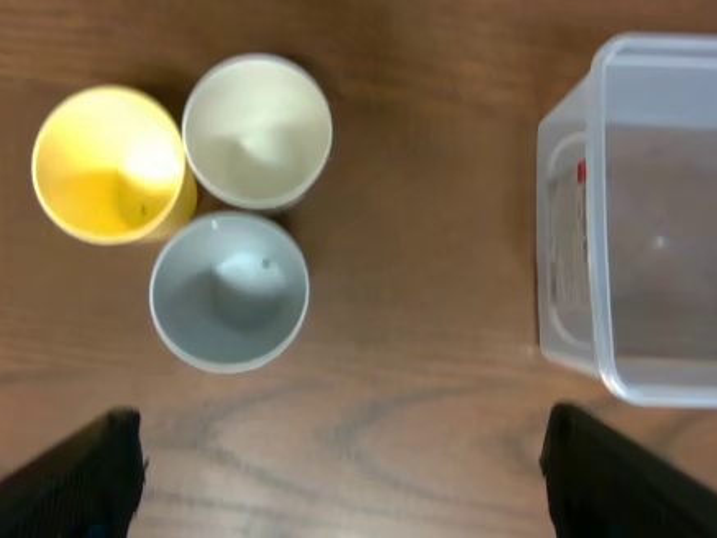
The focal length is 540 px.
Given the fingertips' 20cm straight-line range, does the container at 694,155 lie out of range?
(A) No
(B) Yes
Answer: (B)
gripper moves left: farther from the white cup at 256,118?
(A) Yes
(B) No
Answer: (B)
